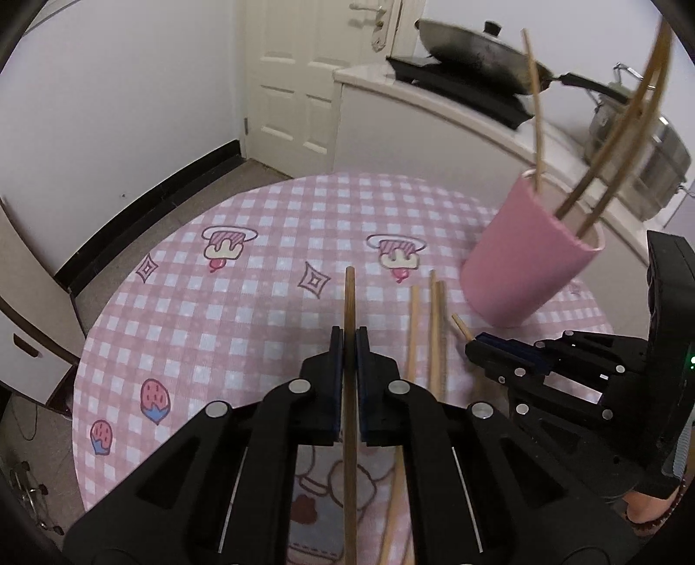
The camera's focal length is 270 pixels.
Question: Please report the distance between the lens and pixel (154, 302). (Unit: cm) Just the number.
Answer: 17.4

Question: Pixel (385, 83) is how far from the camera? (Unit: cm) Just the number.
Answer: 37.7

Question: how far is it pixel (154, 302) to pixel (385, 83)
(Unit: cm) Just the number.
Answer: 45.2

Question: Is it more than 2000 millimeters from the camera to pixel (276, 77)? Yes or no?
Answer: No.

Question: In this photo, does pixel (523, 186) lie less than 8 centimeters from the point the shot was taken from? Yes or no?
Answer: No.

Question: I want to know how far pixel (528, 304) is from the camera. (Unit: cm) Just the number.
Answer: 16.9

